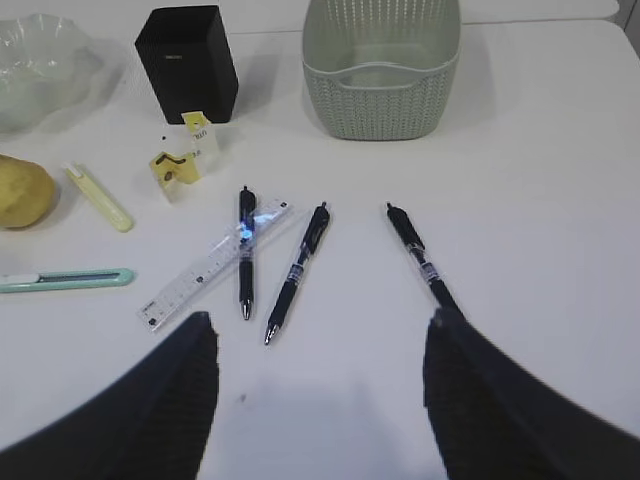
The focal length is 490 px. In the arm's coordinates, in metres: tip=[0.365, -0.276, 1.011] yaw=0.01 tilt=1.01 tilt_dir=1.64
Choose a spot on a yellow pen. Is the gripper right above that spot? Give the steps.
Yellow pen: pixel (98, 197)
Where the gripper would land: (349, 461)
Gap right in the picture ≈ -0.239 m
Gap up in the picture ≈ 0.247 m
Picture right, in the arm's axes = (cos(yaw), sin(yaw)) = (cos(0.01), sin(0.01)) = (1.000, 0.010)
Picture up, in the arm's axes = (-sin(yaw), cos(yaw)) = (-0.010, 1.000)
Move = gap right * picture right + gap up * picture up = -0.239 * (1.000, 0.010) + 0.247 * (-0.010, 1.000) = (-0.241, 0.245) m
Goal = tip + move = (0.365, -0.276) + (-0.241, 0.245) = (0.124, -0.031) m
Length of the move = sqrt((-0.241)^2 + 0.245^2) = 0.344 m
Lined up (within 0.02 m)? 0.344 >= 0.02, so no
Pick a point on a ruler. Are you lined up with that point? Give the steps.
Ruler: pixel (203, 270)
Where the gripper would land: (349, 461)
Gap right in the picture ≈ -0.119 m
Gap up in the picture ≈ 0.154 m
Picture right, in the arm's axes = (cos(yaw), sin(yaw)) = (cos(0.01), sin(0.01)) = (1.000, 0.010)
Picture up, in the arm's axes = (-sin(yaw), cos(yaw)) = (-0.010, 1.000)
Move = gap right * picture right + gap up * picture up = -0.119 * (1.000, 0.010) + 0.154 * (-0.010, 1.000) = (-0.121, 0.153) m
Goal = tip + move = (0.365, -0.276) + (-0.121, 0.153) = (0.244, -0.123) m
Length of the move = sqrt((-0.121)^2 + 0.153^2) = 0.195 m
Lined up (within 0.02 m)? 0.195 >= 0.02, so no
